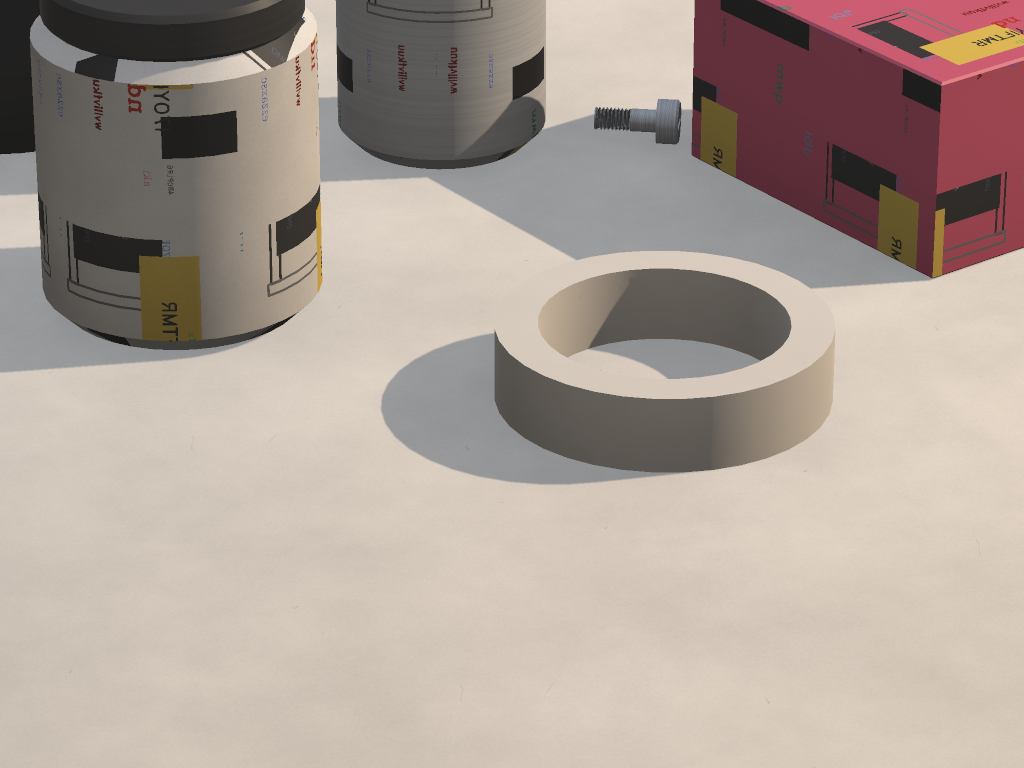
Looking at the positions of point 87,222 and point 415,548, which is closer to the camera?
point 415,548

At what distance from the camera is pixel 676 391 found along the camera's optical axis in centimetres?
128.3

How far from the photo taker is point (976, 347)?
53.69 inches

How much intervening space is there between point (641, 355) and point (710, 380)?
0.236ft

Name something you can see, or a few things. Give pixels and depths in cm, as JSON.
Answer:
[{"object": "bolt", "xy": [644, 120], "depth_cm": 149.9}]

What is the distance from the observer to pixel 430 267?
4.644 ft

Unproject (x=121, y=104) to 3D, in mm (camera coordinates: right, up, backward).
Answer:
(-117, 83, -1321)

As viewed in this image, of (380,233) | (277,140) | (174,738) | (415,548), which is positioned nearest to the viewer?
(174,738)

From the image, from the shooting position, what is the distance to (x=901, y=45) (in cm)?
140.5

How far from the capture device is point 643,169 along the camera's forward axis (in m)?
1.485

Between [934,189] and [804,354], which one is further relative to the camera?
[934,189]

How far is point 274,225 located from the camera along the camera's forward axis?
1.351 m

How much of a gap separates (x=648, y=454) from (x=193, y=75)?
0.584ft

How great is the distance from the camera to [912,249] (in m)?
1.411

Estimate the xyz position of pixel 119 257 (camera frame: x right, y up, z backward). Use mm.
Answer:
(-119, 38, -1344)

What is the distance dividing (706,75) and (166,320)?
22.7 cm

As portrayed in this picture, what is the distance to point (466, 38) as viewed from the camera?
1.459 m

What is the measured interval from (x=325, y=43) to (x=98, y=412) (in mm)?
297
